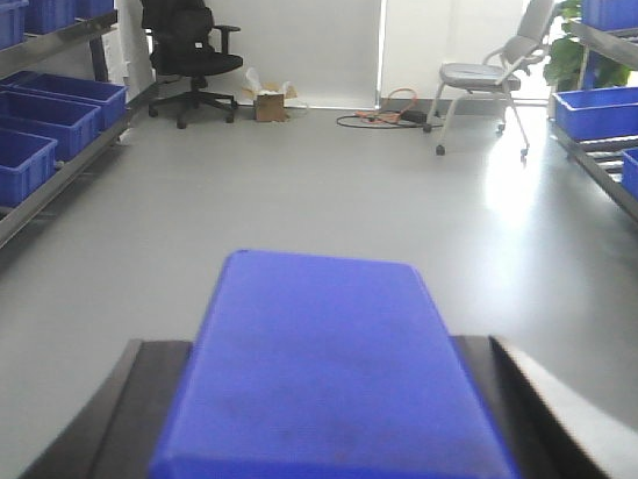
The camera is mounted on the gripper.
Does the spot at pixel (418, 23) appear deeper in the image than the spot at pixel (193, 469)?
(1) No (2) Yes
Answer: (2) Yes
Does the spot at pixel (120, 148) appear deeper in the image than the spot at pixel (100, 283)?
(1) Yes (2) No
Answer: (1) Yes
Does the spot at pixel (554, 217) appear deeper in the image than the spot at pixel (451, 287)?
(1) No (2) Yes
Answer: (2) Yes
